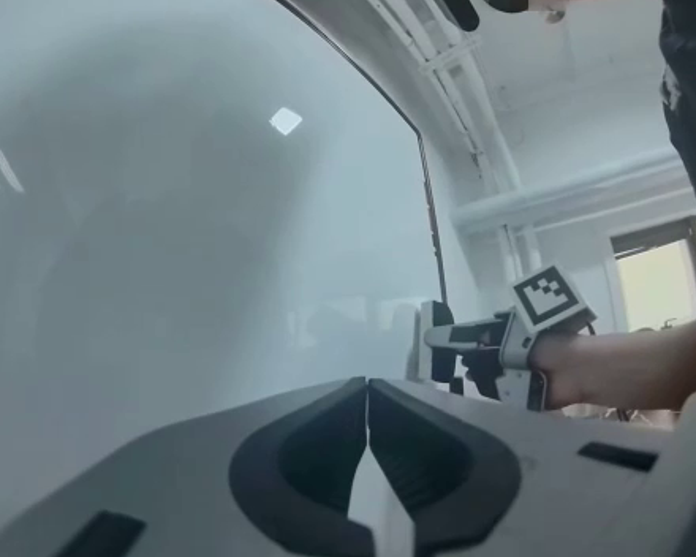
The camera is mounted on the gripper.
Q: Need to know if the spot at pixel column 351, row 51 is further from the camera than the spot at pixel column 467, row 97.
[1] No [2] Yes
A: [1]
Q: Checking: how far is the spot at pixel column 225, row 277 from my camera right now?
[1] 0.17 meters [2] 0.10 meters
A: [1]
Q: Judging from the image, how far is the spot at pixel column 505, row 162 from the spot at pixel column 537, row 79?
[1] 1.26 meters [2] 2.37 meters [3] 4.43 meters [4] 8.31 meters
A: [1]
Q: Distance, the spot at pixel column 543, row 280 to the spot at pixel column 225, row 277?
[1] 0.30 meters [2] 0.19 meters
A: [1]
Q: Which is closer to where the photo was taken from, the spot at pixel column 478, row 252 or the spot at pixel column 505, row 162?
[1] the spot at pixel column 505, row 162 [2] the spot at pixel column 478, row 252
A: [1]
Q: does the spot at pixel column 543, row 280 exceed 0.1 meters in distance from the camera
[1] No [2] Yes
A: [2]
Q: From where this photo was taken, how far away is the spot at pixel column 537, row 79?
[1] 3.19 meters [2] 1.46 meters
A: [2]
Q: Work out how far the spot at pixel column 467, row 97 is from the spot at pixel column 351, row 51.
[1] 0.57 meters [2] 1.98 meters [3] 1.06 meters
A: [3]
